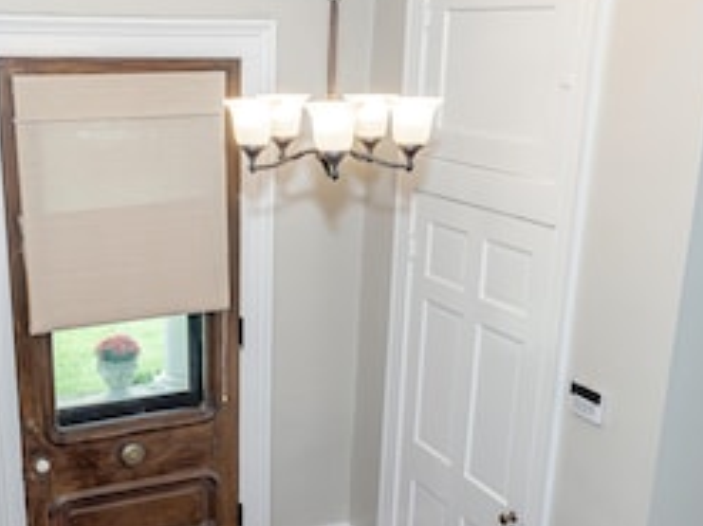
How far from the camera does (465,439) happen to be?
343 centimetres

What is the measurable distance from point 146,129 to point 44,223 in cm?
50

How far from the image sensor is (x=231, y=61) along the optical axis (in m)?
3.54

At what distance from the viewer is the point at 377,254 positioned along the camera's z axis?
3.89 meters

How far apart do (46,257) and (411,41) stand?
1514 millimetres

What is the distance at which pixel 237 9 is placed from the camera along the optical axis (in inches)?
137

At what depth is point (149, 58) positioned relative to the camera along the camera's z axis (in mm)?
3377

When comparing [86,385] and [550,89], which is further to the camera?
[86,385]

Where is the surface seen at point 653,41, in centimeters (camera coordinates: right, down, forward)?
(75, -56, 257)

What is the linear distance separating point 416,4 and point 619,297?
1.34 m

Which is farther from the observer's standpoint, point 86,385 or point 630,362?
point 86,385

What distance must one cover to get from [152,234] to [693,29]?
192 centimetres

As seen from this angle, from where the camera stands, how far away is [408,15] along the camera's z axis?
11.5 feet

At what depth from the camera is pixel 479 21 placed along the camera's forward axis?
10.5ft

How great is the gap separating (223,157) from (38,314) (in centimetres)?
90

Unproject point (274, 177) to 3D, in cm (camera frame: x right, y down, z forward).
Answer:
(-31, -33, 372)

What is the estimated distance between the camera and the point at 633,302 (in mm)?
2683

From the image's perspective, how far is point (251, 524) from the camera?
404 cm

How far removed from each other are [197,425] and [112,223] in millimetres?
950

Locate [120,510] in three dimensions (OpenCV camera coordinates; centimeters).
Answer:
(-95, 102, 374)
